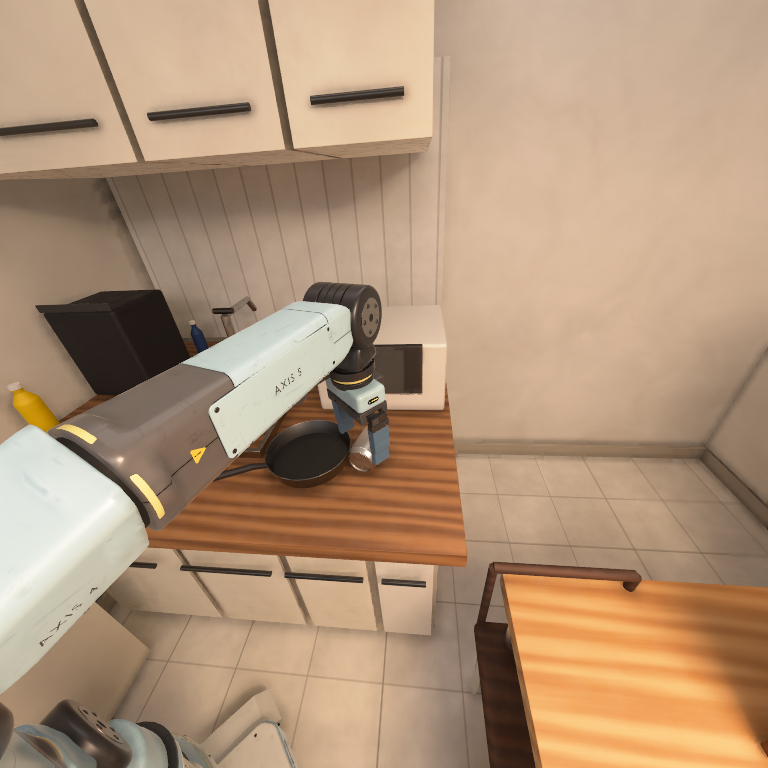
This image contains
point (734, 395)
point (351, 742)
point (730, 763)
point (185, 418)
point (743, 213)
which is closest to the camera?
point (185, 418)

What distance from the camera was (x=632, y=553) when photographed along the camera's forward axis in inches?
62.64

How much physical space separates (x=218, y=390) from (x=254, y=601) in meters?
1.424

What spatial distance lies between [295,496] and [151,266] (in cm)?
150.2

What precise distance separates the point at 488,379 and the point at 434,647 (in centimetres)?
132.6

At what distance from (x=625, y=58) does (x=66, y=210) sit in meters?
2.236

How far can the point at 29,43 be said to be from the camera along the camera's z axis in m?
0.695

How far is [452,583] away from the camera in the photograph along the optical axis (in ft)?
5.009

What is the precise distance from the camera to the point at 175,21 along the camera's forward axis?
2.149ft

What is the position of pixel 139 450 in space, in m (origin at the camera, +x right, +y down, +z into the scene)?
(-0.140, 0.038, 0.185)

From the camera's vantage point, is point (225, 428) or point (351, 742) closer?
point (225, 428)

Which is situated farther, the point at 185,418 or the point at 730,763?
the point at 730,763

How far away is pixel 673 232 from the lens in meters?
1.430

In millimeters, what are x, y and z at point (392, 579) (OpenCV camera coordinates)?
(27, 621, 1028)

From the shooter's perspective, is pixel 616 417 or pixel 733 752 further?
pixel 616 417

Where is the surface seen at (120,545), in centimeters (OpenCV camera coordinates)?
(-14.6, 8.9, 17.9)

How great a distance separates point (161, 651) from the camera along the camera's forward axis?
1372 mm

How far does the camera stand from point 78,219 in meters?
1.393

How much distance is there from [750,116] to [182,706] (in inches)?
120.96

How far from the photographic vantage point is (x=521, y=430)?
2111 millimetres

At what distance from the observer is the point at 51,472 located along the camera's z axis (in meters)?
0.162

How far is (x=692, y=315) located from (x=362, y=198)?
171.1 centimetres

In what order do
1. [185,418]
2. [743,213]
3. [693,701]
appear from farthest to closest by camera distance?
1. [743,213]
2. [693,701]
3. [185,418]
